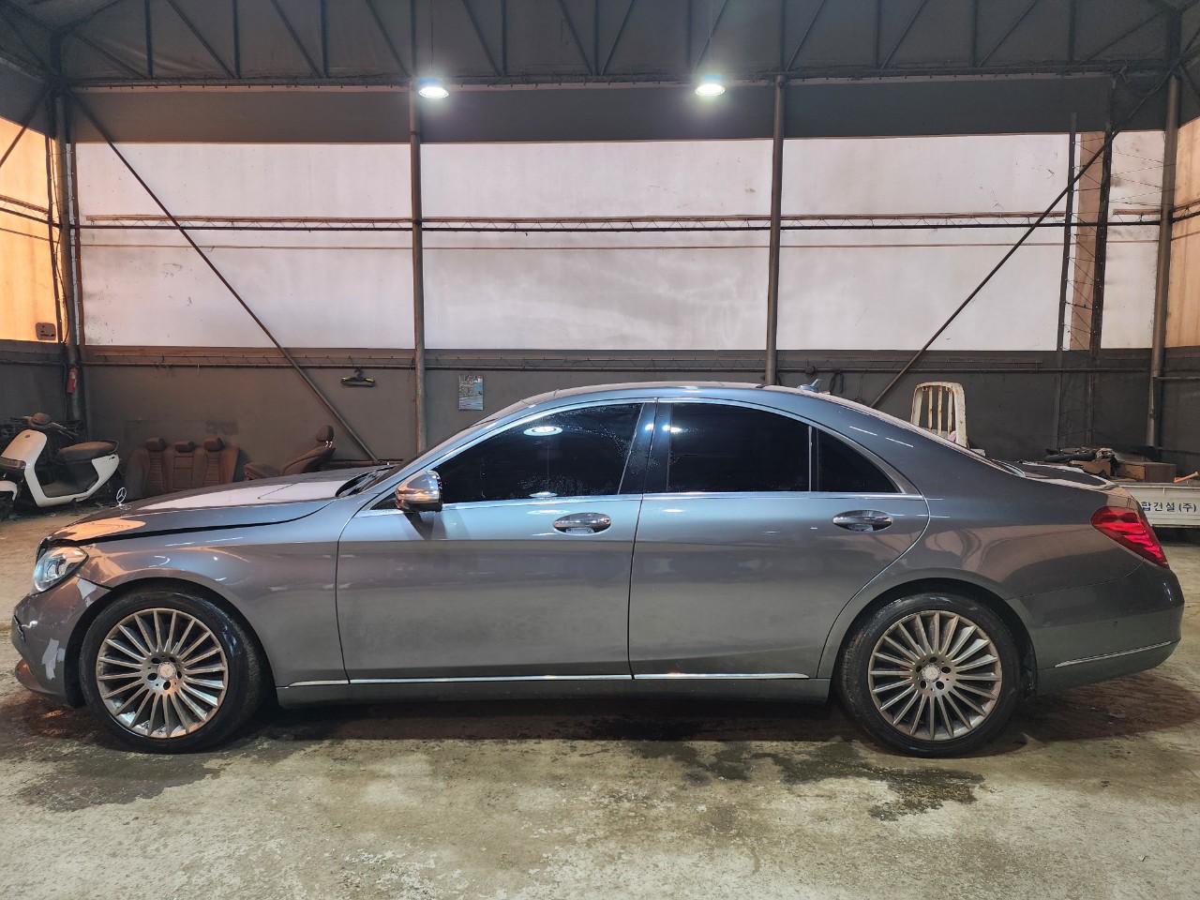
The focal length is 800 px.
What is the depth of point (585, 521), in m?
3.033
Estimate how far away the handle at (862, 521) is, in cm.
304.7
